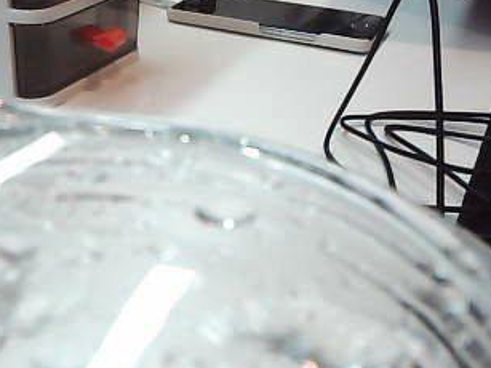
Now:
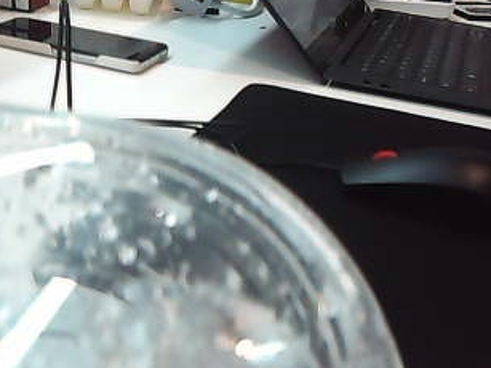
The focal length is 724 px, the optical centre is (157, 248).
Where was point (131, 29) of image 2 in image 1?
[324, 0]
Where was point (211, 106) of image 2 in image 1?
[477, 92]
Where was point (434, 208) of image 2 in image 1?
out of view
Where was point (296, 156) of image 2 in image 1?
out of view
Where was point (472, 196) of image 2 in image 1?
out of view
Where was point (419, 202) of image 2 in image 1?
out of view
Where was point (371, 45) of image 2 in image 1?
out of view
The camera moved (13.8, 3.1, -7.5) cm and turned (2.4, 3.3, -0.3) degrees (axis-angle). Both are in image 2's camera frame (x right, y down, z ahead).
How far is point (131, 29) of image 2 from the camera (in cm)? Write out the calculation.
In image 1: (324, 0)
Lens distortion: small
Without the rotation = (324, 0) rotated by (-2.4, -3.3, 0.3) degrees = (280, 37)
Shift in x = 280 − 131 = 149 px
Pixels from centre = 280 − 157 = 123 px
Depth = (focal length × move right − pixels from centre × move ahead) ÷ shift = (724 × 13.8 − 123 × (-7.5)) ÷ 149 = (9991.2 − (-922.5)) ÷ 149 = 10913.7 ÷ 149 = 73.2 cm
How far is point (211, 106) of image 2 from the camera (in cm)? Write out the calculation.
In image 1: (477, 92)
Lens distortion: small
Without the rotation = (477, 92) rotated by (-2.4, -3.3, 0.3) degrees = (427, 128)
Shift in x = 427 − 211 = 216 px
Pixels from centre = 427 − 157 = 270 px
Depth = (focal length × move right − pixels from centre × move ahead) ÷ shift = (724 × 13.8 − 270 × (-7.5)) ÷ 216 = (9991.2 − (-2025)) ÷ 216 = 12016.2 ÷ 216 = 55.6 cm
